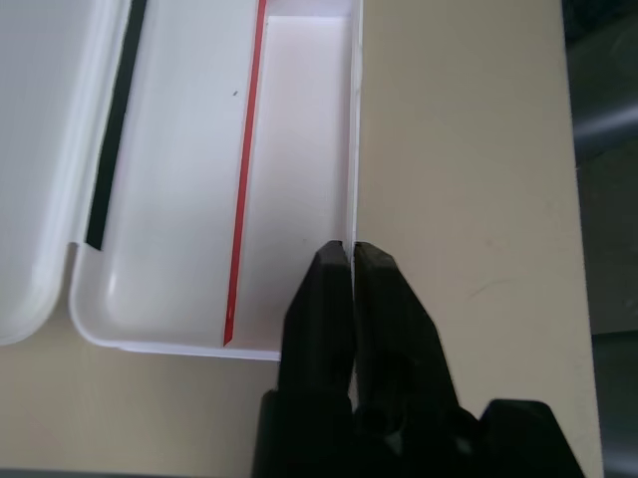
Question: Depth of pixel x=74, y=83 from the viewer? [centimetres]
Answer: 13.7 centimetres.

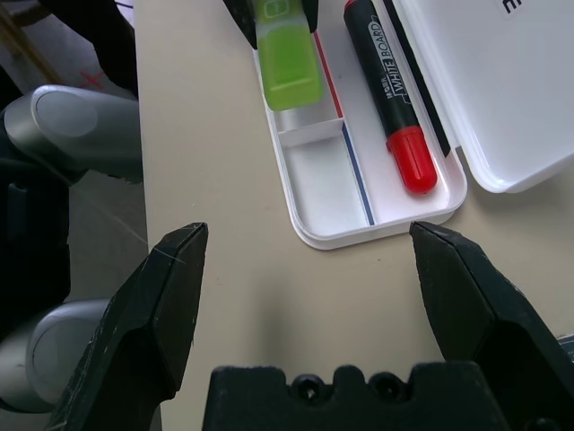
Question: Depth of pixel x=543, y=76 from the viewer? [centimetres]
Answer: 13.5 centimetres.

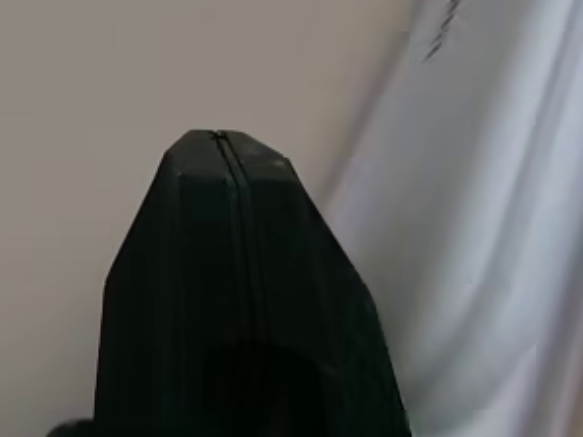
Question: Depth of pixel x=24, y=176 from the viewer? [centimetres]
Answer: 19.8 centimetres.

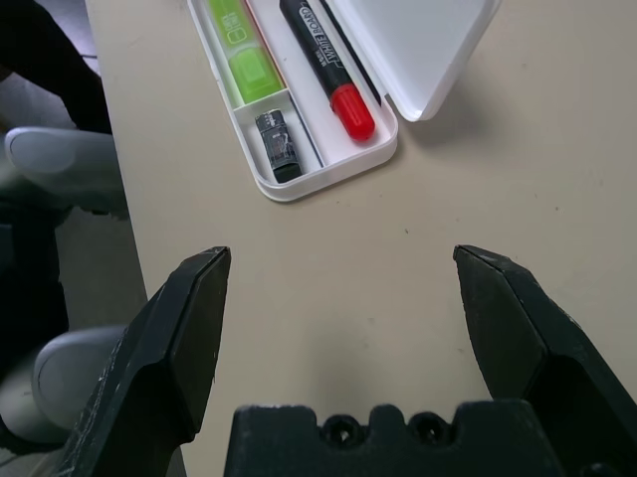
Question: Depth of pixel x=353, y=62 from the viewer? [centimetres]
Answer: 24.2 centimetres.

